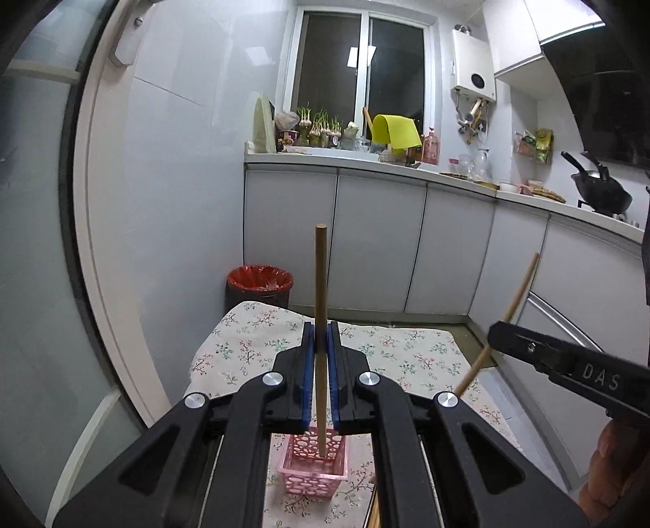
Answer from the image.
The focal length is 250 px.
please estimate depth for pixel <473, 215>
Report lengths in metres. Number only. 1.01
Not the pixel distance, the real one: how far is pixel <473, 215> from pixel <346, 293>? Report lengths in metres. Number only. 0.73
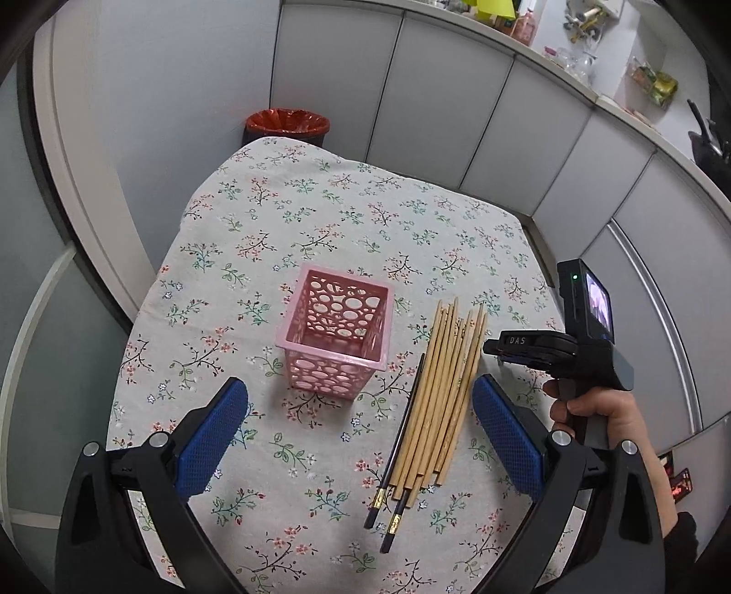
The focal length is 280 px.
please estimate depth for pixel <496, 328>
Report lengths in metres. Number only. 0.35
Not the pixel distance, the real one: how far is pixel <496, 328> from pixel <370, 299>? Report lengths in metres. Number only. 0.21
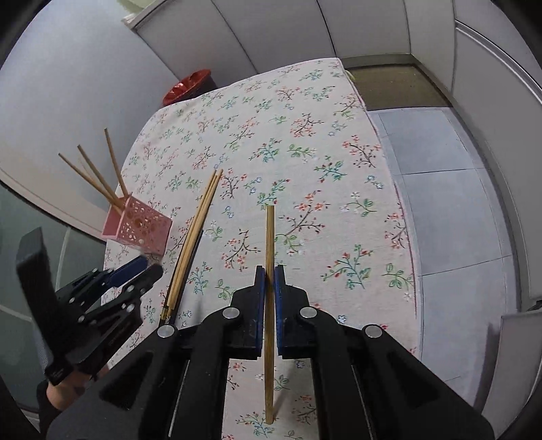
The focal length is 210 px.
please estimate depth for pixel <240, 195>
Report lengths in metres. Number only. 0.30
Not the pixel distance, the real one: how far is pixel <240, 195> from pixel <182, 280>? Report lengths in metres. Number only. 0.15
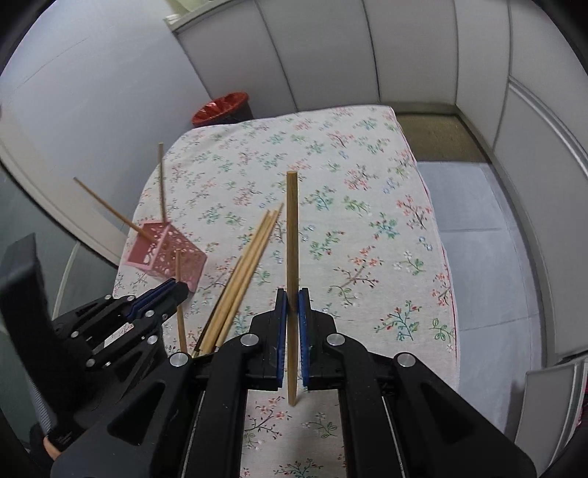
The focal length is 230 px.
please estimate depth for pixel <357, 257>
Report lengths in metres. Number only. 0.28
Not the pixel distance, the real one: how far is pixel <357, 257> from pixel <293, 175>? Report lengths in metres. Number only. 0.19
